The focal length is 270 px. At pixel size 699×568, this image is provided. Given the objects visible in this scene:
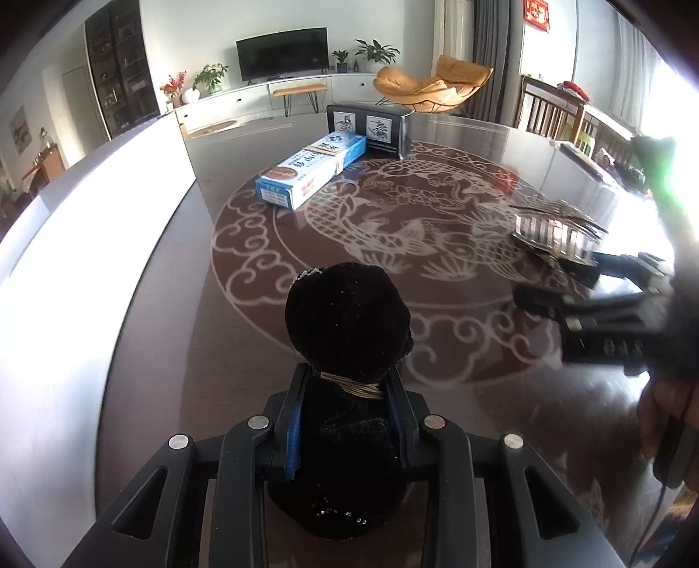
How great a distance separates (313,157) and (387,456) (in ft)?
0.761

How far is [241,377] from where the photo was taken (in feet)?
0.403

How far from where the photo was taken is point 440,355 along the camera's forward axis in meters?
0.126

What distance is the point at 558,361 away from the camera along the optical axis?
0.387 feet

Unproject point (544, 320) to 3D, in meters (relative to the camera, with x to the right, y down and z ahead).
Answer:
(0.127, 0.011, 0.135)

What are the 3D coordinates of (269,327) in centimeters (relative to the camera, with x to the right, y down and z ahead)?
(-3.9, 1.3, 14.0)

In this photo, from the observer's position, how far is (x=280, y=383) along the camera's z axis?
0.121 m

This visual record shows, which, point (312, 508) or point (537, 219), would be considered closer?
point (312, 508)

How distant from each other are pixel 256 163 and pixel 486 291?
0.900 feet

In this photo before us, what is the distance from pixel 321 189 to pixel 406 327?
0.168 meters

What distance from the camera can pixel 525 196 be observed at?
0.737ft

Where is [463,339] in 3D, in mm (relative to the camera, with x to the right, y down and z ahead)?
(64, 19, 131)

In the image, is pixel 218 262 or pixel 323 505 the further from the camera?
pixel 218 262

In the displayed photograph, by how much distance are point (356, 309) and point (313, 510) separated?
7.3 cm

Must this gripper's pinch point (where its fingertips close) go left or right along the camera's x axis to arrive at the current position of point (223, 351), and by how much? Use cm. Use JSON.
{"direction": "left", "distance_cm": 6.3}

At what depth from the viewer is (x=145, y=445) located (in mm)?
98

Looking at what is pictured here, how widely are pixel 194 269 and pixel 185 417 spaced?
10.4 cm

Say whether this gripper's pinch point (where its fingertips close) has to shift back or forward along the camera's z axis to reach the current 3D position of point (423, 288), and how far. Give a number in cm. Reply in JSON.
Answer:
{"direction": "forward", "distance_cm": 2.1}

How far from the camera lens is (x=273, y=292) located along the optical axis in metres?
0.154

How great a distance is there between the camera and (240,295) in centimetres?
15.3

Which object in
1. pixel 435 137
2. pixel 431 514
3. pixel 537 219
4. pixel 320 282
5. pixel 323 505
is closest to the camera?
pixel 431 514

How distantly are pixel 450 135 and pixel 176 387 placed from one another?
450mm

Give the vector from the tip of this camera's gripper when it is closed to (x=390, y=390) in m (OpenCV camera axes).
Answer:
(0.018, -0.003, -0.037)

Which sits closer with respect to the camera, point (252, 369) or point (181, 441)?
point (181, 441)

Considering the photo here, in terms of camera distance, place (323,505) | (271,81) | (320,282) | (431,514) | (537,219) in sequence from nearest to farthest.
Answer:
1. (431,514)
2. (323,505)
3. (320,282)
4. (537,219)
5. (271,81)

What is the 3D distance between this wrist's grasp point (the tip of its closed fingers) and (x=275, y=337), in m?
0.039

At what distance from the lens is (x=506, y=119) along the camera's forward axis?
5.159 ft
